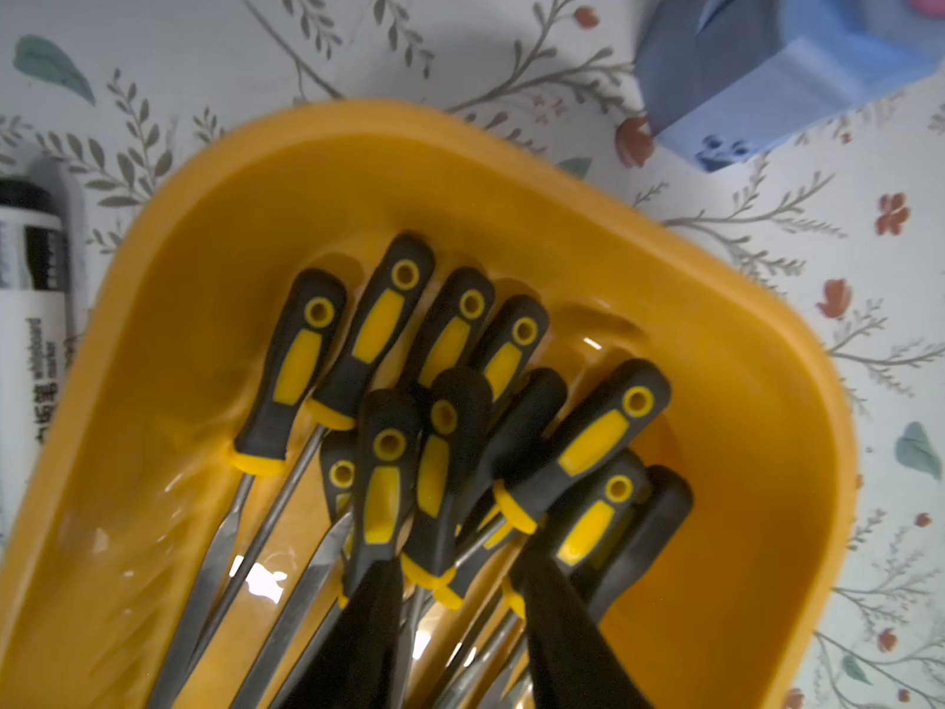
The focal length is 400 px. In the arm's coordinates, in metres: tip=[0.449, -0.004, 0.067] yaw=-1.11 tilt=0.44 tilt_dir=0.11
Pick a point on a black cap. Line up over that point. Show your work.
Black cap: pixel (6, 190)
Spot straight below the gripper: (449, 548)
Offset right in the picture: about -0.117 m
Offset up in the picture: about 0.091 m
Picture right, in the arm's axes = (cos(yaw), sin(yaw)) = (cos(-1.11), sin(-1.11)) = (0.445, -0.896)
Picture up, in the arm's axes = (-sin(yaw), cos(yaw)) = (0.896, 0.445)
Move = offset right * picture right + offset up * picture up = -0.117 * (0.445, -0.896) + 0.091 * (0.896, 0.445) = (0.029, 0.145) m
Goal = tip + move = (0.449, -0.004) + (0.029, 0.145) = (0.478, 0.141) m
Distance to move = sqrt(0.029^2 + 0.145^2) = 0.148 m
Lined up already (within 0.02 m)? 0.148 >= 0.02, so no
